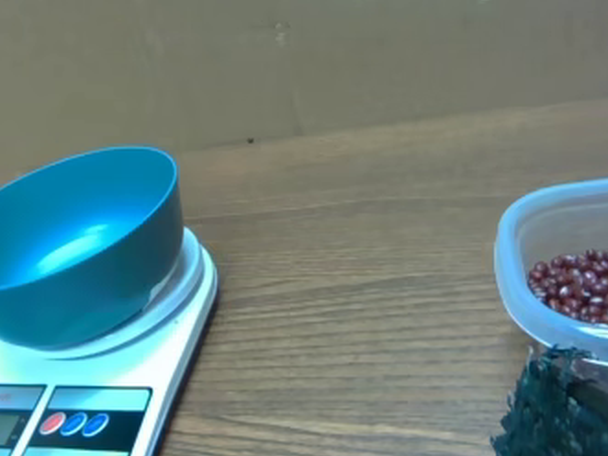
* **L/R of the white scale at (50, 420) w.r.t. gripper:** left
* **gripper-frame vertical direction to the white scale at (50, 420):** down
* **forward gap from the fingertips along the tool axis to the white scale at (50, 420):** 6.9in
